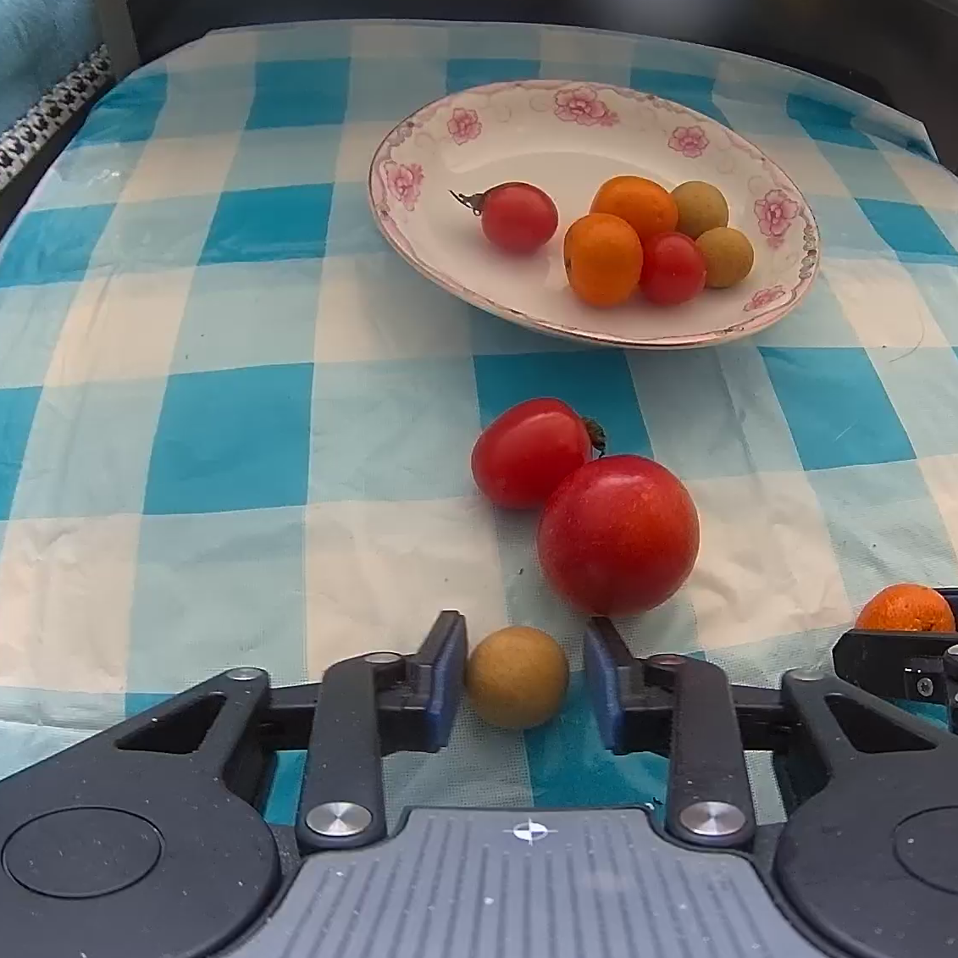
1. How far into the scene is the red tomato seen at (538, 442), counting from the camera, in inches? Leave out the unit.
6.9
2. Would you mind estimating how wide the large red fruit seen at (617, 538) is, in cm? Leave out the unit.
4.2
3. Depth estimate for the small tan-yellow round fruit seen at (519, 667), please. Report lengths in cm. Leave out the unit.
14.2
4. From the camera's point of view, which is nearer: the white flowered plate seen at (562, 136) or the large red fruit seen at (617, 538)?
large red fruit
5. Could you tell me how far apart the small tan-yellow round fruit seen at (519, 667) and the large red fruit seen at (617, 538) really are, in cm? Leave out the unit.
3.9
